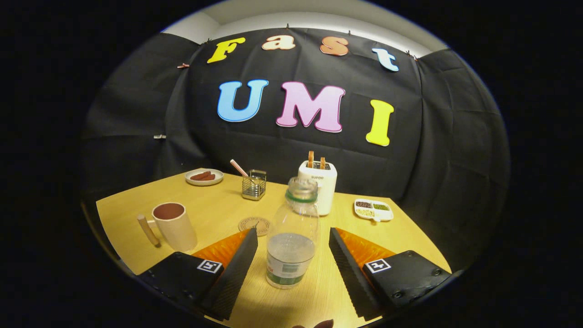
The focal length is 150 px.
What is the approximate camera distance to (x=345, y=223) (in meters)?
0.428

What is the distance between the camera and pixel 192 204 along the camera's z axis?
1.349 feet

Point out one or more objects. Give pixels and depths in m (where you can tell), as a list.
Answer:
- tabletop [213, 214]: 0.381 m
- white toaster [323, 187]: 0.438 m
- small plate [204, 176]: 0.637 m
- cup [175, 226]
- white divided dish [373, 210]: 0.486 m
- coaster [254, 225]

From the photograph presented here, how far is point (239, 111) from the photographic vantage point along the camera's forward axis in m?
0.763

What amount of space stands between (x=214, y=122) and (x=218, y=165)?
0.316 meters

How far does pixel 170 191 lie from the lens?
462 millimetres

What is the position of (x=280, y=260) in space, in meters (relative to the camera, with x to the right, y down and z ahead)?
(-0.018, 0.119, 0.141)

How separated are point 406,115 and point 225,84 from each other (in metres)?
1.138

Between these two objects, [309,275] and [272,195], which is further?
[272,195]

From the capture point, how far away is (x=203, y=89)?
29.56 inches

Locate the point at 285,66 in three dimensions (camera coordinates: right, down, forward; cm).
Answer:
(-6.2, -68.5, 66.3)

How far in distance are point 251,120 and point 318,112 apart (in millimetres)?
366

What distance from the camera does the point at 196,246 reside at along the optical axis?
23.3cm

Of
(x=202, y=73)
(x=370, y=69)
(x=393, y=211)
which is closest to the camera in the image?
(x=393, y=211)

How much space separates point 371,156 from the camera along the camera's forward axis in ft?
2.396

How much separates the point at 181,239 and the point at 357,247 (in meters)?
0.315

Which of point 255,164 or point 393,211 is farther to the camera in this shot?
point 255,164

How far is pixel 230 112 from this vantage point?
77.0 centimetres
